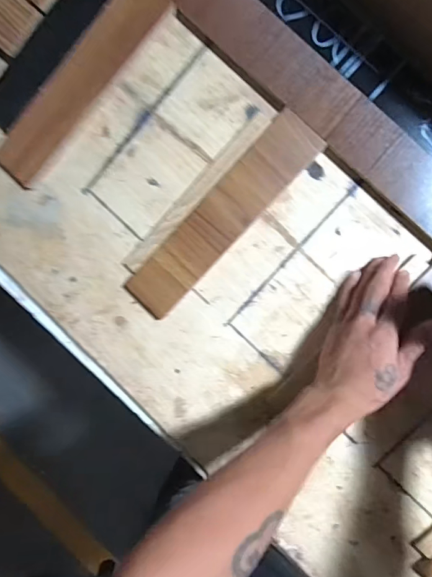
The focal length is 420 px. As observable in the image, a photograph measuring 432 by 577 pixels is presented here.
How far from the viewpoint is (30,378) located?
1420mm

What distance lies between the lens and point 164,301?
19.33 inches

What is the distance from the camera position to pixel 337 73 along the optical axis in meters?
0.444

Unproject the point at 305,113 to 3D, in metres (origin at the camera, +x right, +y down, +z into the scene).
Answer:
(0.097, -0.189, 0.454)

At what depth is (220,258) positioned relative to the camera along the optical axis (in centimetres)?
49.3

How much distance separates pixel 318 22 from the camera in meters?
0.448

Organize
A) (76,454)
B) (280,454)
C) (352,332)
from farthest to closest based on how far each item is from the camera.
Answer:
(76,454)
(352,332)
(280,454)

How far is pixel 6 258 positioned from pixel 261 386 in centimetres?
35.9

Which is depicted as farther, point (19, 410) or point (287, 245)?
point (19, 410)

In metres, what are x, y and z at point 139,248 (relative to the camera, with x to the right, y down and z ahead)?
(-0.092, -0.048, 0.503)

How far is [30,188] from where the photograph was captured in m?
0.523

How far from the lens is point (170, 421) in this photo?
1.687 feet

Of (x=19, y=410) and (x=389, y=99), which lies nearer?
(x=389, y=99)

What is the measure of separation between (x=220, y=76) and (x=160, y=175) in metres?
0.131

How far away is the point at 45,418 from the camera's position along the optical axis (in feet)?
4.568

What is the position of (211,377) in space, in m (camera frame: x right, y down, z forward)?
(-0.005, 0.107, 0.503)

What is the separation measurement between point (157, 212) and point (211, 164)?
84 millimetres

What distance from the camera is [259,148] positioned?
47.1cm

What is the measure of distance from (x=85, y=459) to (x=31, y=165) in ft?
3.630

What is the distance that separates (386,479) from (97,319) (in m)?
0.391

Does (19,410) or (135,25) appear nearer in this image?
(135,25)

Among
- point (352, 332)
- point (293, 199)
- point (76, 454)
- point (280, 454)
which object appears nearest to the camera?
point (280, 454)

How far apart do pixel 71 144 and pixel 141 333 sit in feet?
0.804
